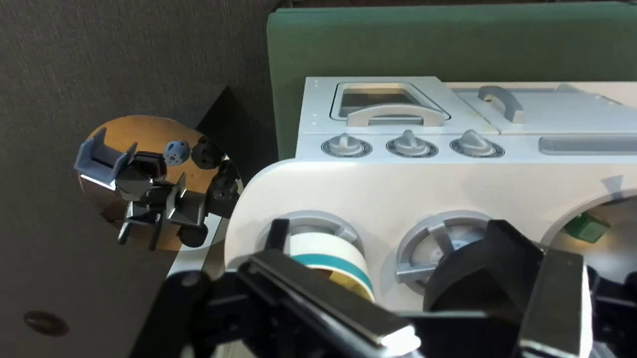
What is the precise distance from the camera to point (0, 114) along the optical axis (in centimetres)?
128.6

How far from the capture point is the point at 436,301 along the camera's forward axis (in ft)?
1.142

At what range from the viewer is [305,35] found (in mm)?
718

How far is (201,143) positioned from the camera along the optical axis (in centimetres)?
90.2

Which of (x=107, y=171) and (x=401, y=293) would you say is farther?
(x=107, y=171)

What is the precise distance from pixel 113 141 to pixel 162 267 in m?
0.875

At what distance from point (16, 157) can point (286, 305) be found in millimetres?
1722

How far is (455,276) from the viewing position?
0.338 metres

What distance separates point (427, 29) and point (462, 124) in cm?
31.3

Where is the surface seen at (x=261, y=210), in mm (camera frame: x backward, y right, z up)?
(-404, -65, -32)

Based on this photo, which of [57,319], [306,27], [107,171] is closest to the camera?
[306,27]

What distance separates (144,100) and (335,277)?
1155 mm

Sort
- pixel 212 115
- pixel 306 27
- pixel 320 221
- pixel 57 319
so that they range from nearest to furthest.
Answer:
1. pixel 320 221
2. pixel 306 27
3. pixel 212 115
4. pixel 57 319

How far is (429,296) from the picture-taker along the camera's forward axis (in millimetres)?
368

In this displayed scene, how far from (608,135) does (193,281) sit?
520 millimetres

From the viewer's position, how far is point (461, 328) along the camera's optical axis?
8.8 cm

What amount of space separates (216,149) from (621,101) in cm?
88.4

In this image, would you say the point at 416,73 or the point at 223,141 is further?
the point at 223,141

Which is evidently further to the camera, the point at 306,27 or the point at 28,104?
the point at 28,104

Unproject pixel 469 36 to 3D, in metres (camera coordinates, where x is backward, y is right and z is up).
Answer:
(-0.709, 0.289, 0.281)

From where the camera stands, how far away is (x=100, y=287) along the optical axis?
1.753m

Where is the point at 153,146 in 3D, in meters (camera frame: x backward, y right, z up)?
(-0.947, -0.434, 0.090)

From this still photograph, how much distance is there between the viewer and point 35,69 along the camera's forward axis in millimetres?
1200
